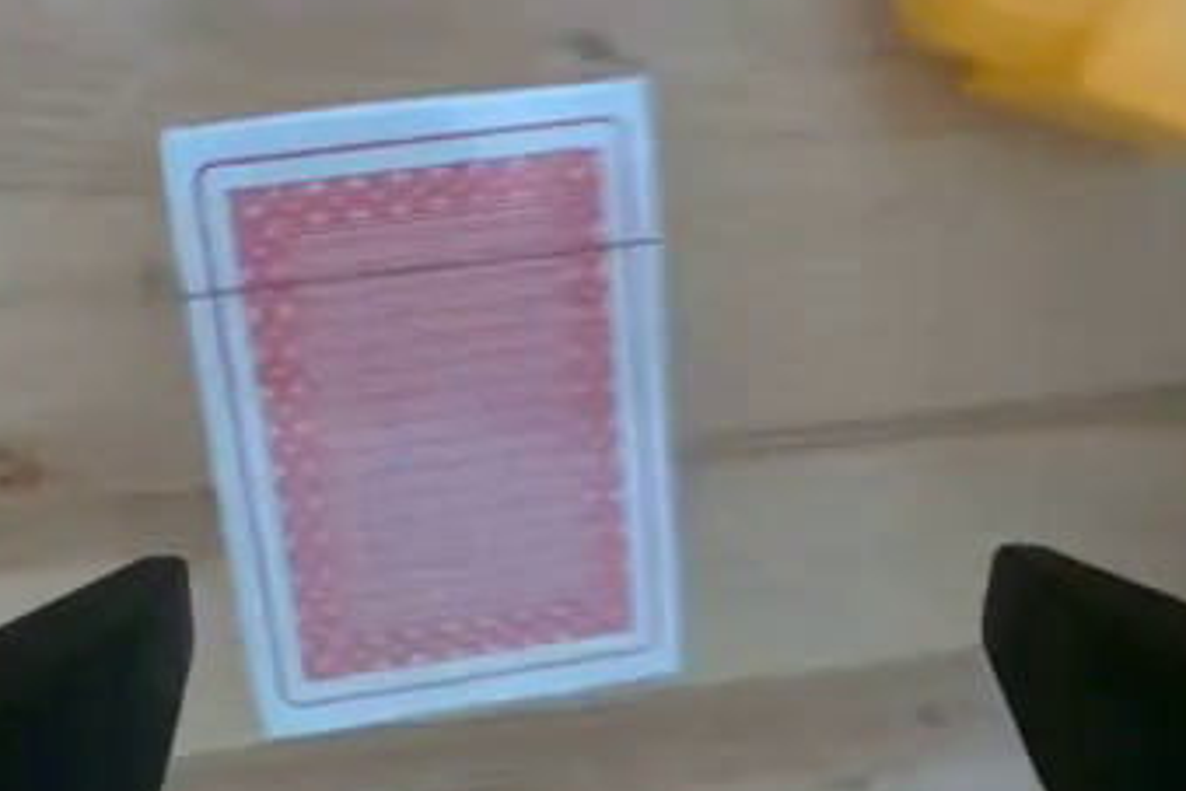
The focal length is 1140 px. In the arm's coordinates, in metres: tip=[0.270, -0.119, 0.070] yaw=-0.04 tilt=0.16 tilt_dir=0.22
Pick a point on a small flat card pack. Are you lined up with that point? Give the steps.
Small flat card pack: at (432, 397)
Where the gripper would land: (469, 363)
Offset right in the picture ≈ -0.007 m
Offset up in the picture ≈ -0.005 m
Picture right, in the arm's axes = (cos(yaw), sin(yaw)) = (cos(-0.04), sin(-0.04)) = (0.999, -0.040)
Picture up, in the arm's axes = (-sin(yaw), cos(yaw)) = (0.040, 0.999)
Move = offset right × picture right + offset up × picture up = -0.007 × (0.999, -0.040) + (-0.005) × (0.040, 0.999) = (-0.007, -0.005) m
New position = tip + move = (0.270, -0.119) + (-0.007, -0.005) = (0.263, -0.124) m
Length of the move = √((-0.007)² + (-0.005)²) = 0.009 m
Lined up (within 0.02 m)? 0.009 < 0.02, so yes
